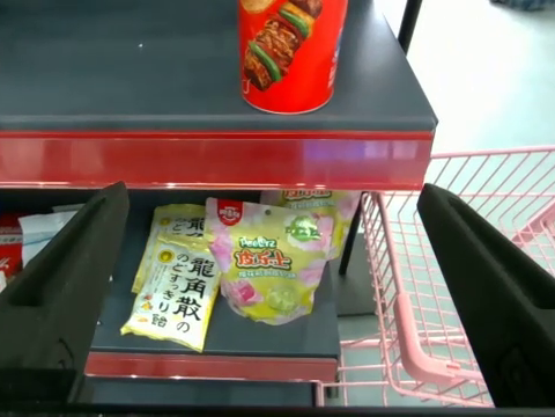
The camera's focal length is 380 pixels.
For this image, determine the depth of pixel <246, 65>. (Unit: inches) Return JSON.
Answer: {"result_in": 9.5}
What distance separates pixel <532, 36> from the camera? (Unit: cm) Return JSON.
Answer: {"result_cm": 259.8}
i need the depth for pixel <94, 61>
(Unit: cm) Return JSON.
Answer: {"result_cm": 30.3}
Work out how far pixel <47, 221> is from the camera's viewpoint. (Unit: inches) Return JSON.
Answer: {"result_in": 24.8}
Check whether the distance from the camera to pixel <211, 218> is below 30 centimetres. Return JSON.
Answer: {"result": false}
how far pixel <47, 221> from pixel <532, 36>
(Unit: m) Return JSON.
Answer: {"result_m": 3.043}
